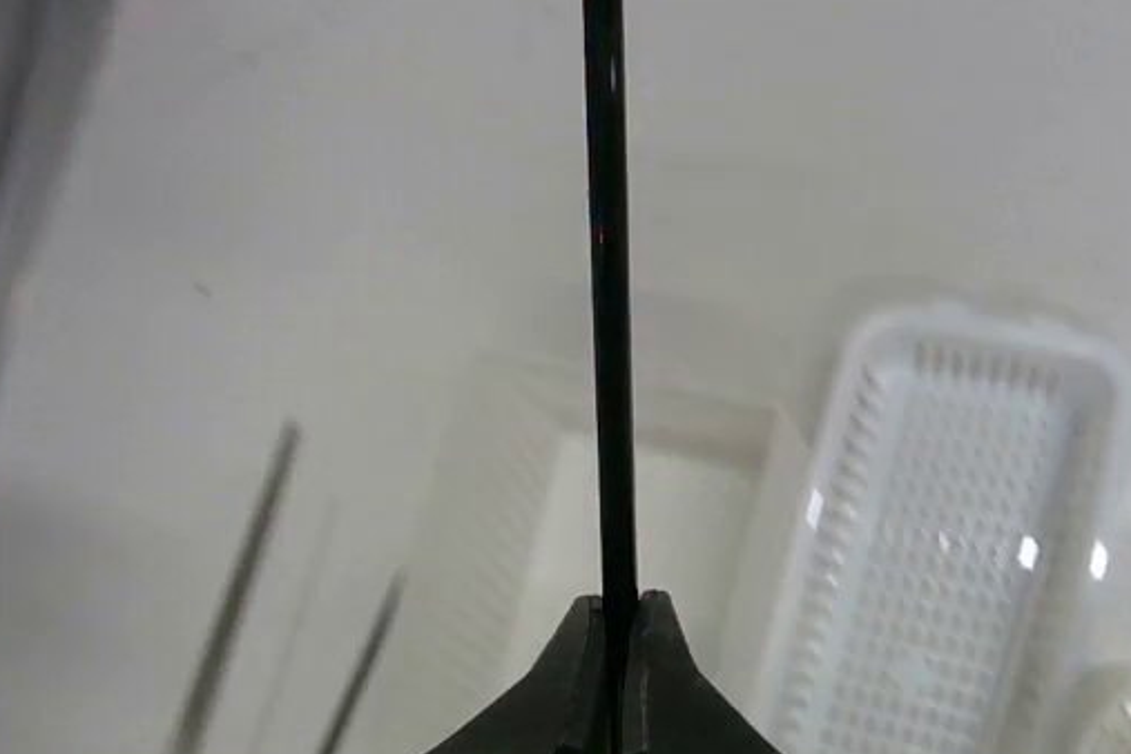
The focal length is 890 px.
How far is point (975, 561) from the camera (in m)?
0.346
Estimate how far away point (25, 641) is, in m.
0.489
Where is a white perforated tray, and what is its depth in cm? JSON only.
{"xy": [949, 549], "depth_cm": 35.0}
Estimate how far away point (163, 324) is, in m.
0.491
